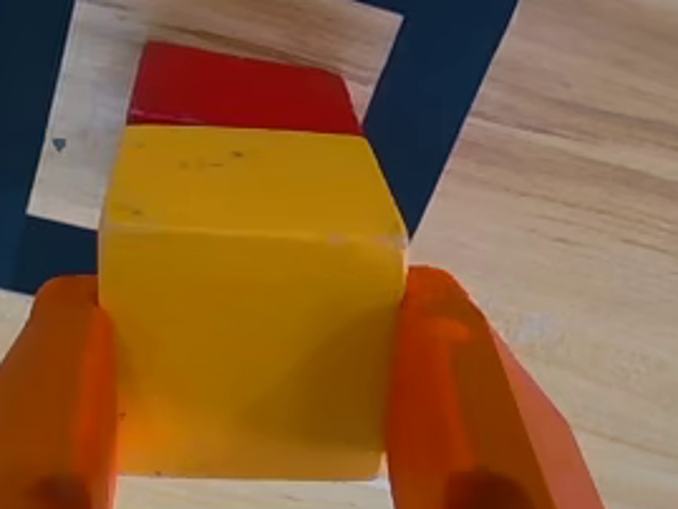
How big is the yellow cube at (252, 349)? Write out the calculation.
True size ≈ 5.2 cm
Edges: (252, 129), (252, 477)
Size in the image = 477 - 129 = 348 px
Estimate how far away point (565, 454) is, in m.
0.107
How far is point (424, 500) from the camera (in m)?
0.114
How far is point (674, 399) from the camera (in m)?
0.234
